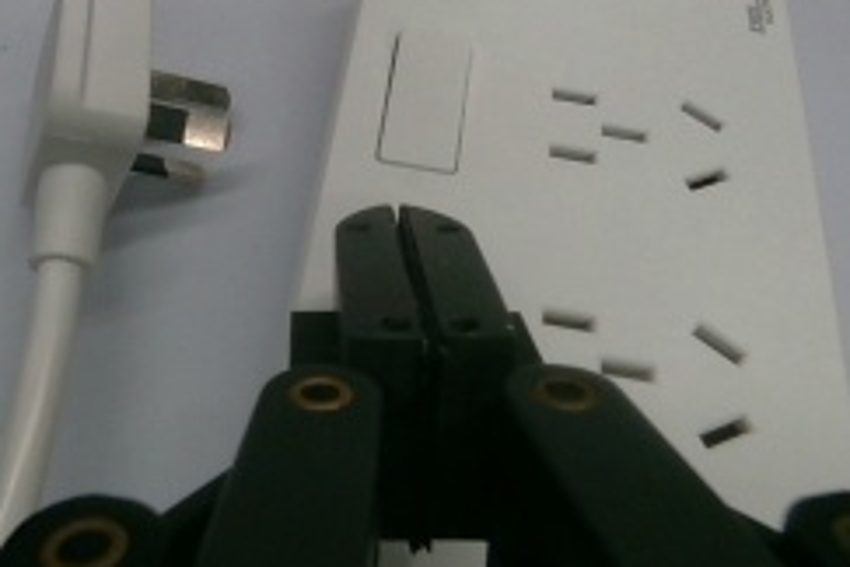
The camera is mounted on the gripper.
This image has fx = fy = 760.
Operator: If the arm is centered on the rocker switch and needs to be centered on the power strip, does it move left or right in the camera view?
A: right
B: left
Robot: A
Operator: When shrinking the frame from the left edge only, which survives the crop longest, the rocker switch or the power strip?
A: the rocker switch
B: the power strip
Robot: B
Operator: After mirroring the image left-to-right, which would appear higher, the rocker switch or the power strip?
A: the rocker switch
B: the power strip
Robot: A
